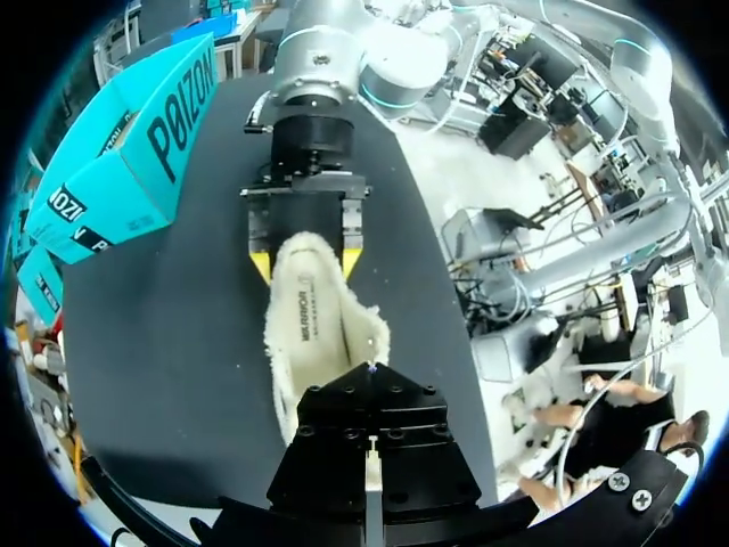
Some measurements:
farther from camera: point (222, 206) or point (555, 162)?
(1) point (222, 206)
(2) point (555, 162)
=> 2
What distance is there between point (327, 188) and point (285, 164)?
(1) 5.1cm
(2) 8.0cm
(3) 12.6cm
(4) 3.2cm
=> 1
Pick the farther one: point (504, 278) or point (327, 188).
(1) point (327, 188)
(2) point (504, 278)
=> 2
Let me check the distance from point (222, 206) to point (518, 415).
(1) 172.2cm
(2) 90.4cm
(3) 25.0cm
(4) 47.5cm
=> 1
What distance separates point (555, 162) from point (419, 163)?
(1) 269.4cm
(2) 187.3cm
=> 1
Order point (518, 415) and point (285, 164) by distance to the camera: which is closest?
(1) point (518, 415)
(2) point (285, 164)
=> 2
